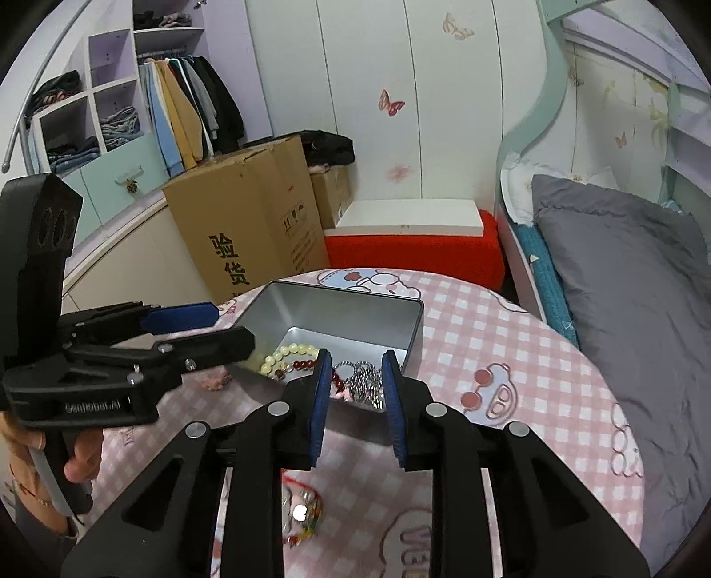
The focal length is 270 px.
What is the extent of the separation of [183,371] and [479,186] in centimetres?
139.7

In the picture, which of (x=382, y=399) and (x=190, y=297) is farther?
(x=190, y=297)

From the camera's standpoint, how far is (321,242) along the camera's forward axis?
1.11 meters

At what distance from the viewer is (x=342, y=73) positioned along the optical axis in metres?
0.98

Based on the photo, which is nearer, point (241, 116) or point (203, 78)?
point (203, 78)

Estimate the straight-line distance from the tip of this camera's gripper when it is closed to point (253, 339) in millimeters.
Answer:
55

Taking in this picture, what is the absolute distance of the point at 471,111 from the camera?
961mm

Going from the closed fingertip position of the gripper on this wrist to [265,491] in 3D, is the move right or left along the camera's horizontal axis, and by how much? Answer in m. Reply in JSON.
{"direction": "left", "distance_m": 0.021}

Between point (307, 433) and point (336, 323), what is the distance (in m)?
0.19

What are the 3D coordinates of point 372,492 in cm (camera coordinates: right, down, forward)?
(1.3, 14.2, 15.4)

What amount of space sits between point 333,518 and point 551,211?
106.5 centimetres

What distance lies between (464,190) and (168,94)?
1.43m

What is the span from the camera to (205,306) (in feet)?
0.57

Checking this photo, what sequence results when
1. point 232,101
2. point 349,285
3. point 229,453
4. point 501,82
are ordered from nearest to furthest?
point 229,453
point 349,285
point 501,82
point 232,101

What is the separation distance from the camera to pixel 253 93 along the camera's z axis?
1052 mm

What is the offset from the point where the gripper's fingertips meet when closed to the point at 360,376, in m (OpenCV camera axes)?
(0.004, 0.039, 0.103)

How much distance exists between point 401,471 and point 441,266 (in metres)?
1.03

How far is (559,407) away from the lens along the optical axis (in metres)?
0.17

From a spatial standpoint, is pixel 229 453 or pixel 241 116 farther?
pixel 241 116

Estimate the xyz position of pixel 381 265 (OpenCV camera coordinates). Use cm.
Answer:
(12.0, -10.4, 118.9)

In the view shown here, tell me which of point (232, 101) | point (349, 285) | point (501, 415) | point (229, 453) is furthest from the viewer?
point (232, 101)

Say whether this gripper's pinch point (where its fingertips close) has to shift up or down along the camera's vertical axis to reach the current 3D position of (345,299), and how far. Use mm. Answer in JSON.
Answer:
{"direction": "up", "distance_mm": 28}

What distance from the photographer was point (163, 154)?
0.80 meters

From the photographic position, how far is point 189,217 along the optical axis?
2.690ft

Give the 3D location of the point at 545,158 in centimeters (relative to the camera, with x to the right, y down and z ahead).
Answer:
(91.1, -62.1, 96.3)

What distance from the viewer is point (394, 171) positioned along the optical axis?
125.9 centimetres

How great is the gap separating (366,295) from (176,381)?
154mm
